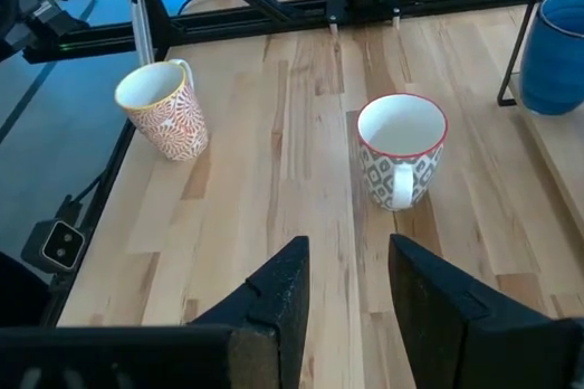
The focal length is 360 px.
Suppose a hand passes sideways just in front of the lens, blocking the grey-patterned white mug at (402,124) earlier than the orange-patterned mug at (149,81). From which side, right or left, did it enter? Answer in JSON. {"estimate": "right"}
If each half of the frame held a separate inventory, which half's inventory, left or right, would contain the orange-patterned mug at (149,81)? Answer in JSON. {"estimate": "left"}
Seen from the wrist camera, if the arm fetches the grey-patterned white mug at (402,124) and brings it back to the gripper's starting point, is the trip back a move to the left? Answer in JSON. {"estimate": "yes"}
